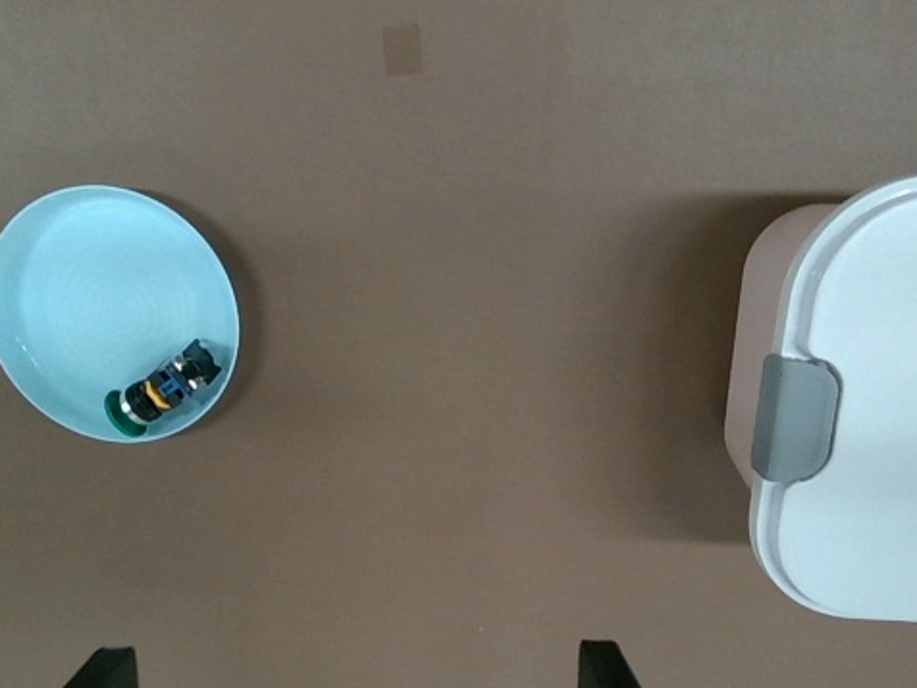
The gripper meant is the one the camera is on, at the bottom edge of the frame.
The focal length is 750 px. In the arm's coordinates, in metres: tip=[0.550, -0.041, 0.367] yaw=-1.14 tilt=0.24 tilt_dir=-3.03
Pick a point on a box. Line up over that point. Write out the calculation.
Box: pixel (916, 388)
Going straight down, the gripper lands at: (435, 296)
Offset right in the image ≈ 0.245 m
Offset up in the image ≈ -0.016 m
Image right, in the arm's axes = (cos(yaw), sin(yaw)) = (cos(-1.14), sin(-1.14)) = (0.418, -0.909)
Image up, in the arm's axes = (-sin(yaw), cos(yaw)) = (0.909, 0.418)
Move = offset right × image right + offset up × image up = 0.245 × (0.418, -0.909) + (-0.016) × (0.909, 0.418) = (0.088, -0.229) m
New position = tip + move = (0.550, -0.041) + (0.088, -0.229) = (0.638, -0.270) m
Length of the move = √(0.088² + (-0.229)²) = 0.245 m
Lined up to begin with (within 0.02 m)? 0.245 ≥ 0.02, so no
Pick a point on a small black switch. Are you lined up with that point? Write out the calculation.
Small black switch: pixel (164, 392)
Going straight down, the gripper lands at: (435, 296)
Offset right in the image ≈ -0.186 m
Offset up in the image ≈ -0.058 m
Image right, in the arm's axes = (cos(yaw), sin(yaw)) = (cos(-1.14), sin(-1.14)) = (0.418, -0.909)
Image up, in the arm's axes = (-sin(yaw), cos(yaw)) = (0.909, 0.418)
Move = offset right × image right + offset up × image up = -0.186 × (0.418, -0.909) + (-0.058) × (0.909, 0.418) = (-0.130, 0.145) m
New position = tip + move = (0.550, -0.041) + (-0.130, 0.145) = (0.420, 0.104) m
Length of the move = √((-0.130)² + 0.145²) = 0.195 m
Lined up (within 0.02 m)? 0.195 ≥ 0.02, so no
